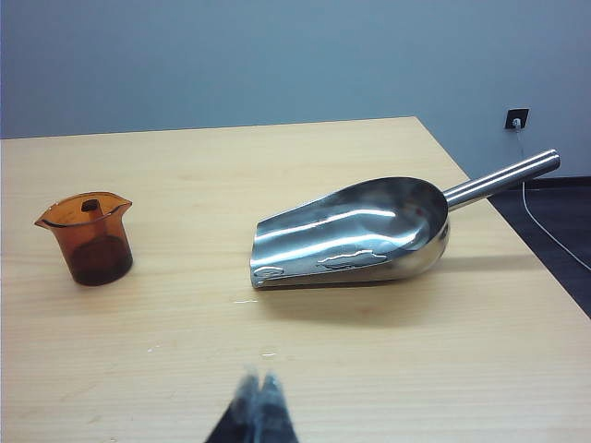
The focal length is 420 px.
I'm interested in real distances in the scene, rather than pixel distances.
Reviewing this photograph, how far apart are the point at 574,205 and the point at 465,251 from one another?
78.88 inches

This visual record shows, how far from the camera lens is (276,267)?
35.0 centimetres

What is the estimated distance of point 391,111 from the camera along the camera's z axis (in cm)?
178.7

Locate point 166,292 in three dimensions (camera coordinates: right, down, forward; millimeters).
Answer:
(-110, 59, 344)

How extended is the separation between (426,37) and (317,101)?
0.489 meters

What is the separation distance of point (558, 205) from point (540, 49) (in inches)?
28.90

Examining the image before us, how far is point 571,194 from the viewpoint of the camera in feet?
6.927

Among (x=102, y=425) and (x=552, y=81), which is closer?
(x=102, y=425)

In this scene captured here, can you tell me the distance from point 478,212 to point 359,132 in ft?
0.906

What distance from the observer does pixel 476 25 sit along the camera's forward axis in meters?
1.661

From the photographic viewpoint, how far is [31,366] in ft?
0.931

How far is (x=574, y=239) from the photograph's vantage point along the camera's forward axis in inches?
69.47

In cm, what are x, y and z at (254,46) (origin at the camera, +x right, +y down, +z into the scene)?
(-17.2, -64.4, 156.3)

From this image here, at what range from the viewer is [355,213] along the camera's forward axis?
38.0 cm

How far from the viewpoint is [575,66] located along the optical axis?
178.4 cm

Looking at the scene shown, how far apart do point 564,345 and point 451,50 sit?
65.51 inches

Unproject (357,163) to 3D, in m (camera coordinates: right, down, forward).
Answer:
(0.075, -0.074, 0.552)

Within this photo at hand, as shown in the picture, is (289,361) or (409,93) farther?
(409,93)

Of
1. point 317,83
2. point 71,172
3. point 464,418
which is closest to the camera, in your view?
point 464,418

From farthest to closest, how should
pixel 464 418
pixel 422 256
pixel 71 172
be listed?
pixel 71 172 > pixel 422 256 > pixel 464 418

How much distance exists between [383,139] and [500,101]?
1473 millimetres

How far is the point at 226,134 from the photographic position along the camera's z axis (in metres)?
0.675

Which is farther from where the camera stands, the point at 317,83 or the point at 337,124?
the point at 317,83
